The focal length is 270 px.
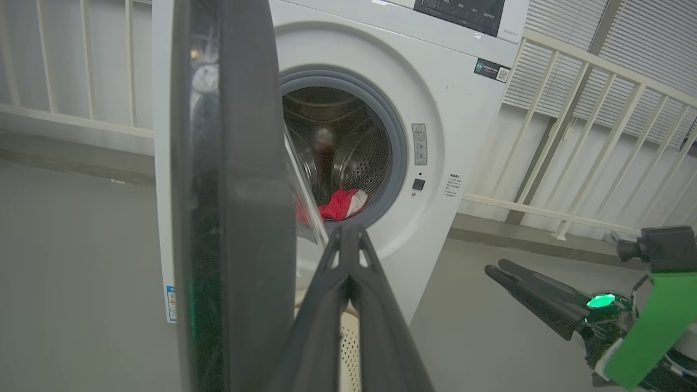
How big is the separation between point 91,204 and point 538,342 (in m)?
1.763

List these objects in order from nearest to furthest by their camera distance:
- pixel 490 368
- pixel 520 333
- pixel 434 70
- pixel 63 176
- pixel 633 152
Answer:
pixel 434 70
pixel 490 368
pixel 520 333
pixel 63 176
pixel 633 152

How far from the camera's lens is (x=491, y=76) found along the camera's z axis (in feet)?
1.510

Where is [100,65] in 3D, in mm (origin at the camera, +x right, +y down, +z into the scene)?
(-1074, -634, 1073)

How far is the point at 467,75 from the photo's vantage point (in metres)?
0.456

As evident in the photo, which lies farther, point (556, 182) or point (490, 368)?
point (556, 182)

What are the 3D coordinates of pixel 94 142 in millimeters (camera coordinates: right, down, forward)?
(-1255, -341, 1243)

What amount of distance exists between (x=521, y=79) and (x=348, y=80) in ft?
4.336

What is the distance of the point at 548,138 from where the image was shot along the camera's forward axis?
155.5cm

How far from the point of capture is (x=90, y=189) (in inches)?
43.81

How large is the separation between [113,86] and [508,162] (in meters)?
2.053

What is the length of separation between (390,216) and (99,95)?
4.676 feet

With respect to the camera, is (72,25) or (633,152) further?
(633,152)

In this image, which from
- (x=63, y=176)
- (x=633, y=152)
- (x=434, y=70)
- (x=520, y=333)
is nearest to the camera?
(x=434, y=70)

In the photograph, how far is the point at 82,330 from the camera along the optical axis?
58.3 cm

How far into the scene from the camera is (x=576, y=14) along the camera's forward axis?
1.226 m

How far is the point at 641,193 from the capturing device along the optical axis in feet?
5.556

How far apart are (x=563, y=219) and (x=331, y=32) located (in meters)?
1.990

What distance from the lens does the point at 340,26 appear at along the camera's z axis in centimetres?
41.2

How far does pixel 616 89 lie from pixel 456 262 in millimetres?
1332

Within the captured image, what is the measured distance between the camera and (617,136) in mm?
1484

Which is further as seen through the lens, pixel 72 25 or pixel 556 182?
pixel 556 182

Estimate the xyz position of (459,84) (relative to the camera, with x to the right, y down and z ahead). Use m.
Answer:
(0.195, -0.225, 0.462)
